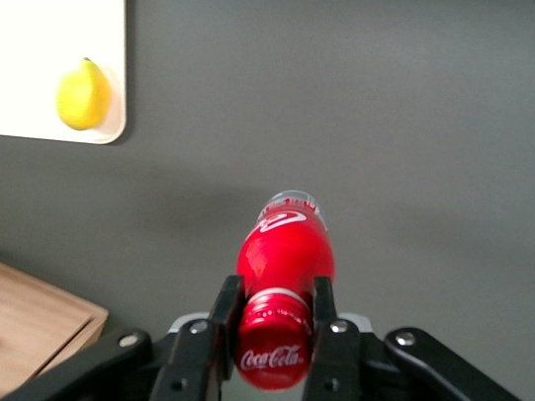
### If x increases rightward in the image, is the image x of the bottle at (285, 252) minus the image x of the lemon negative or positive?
Positive

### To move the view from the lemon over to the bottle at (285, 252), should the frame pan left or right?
Right

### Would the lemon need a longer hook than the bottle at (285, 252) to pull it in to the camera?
Yes

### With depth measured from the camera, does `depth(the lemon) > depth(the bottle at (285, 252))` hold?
Yes

